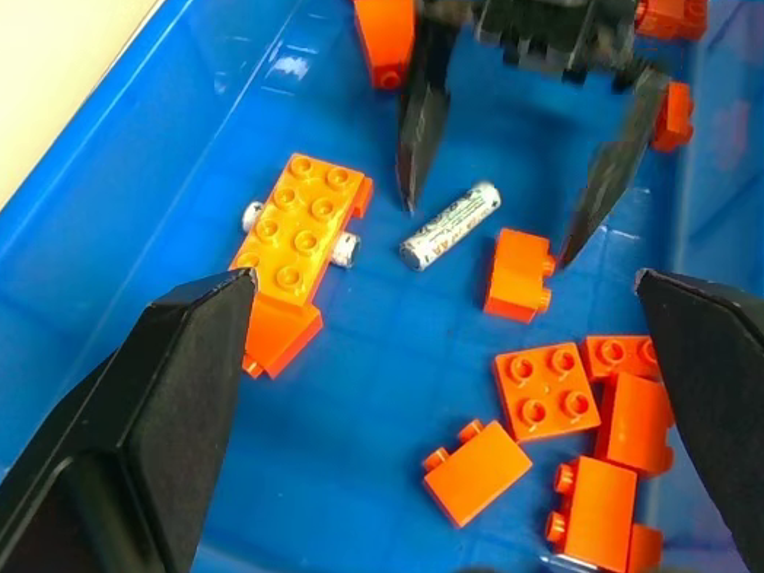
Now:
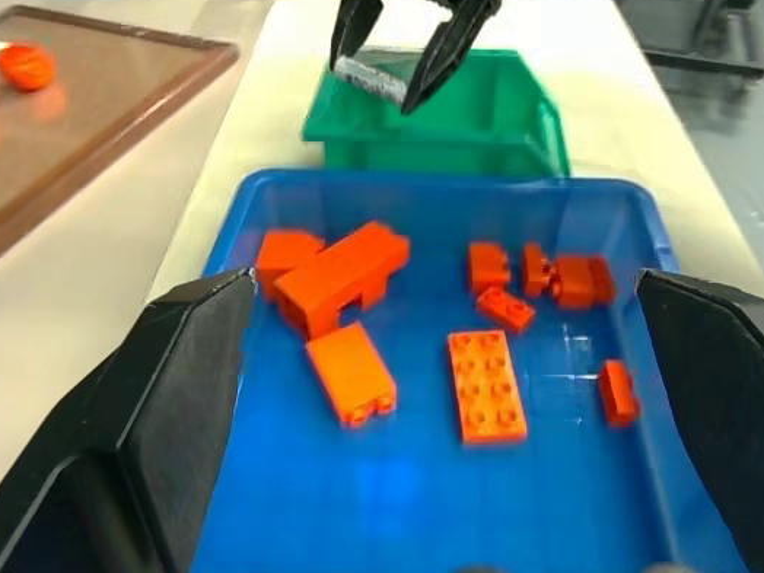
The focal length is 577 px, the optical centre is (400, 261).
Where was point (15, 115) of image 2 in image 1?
out of view
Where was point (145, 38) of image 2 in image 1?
out of view
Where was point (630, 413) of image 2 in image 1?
[679, 132]
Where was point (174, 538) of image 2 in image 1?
on the gripper
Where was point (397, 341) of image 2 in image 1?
hidden
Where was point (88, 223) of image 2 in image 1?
out of view
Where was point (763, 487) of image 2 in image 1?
on the gripper
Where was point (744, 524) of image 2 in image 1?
on the gripper
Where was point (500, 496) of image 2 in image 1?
[516, 176]
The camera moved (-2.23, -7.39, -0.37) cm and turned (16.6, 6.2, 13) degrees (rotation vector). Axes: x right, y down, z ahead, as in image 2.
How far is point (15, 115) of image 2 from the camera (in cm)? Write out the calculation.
Same point in image 1: out of view, so can't triangulate
Depth ≈ 43.8 cm
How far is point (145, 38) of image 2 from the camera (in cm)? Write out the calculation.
Same point in image 1: out of view, so can't triangulate
Depth ≈ 54.0 cm
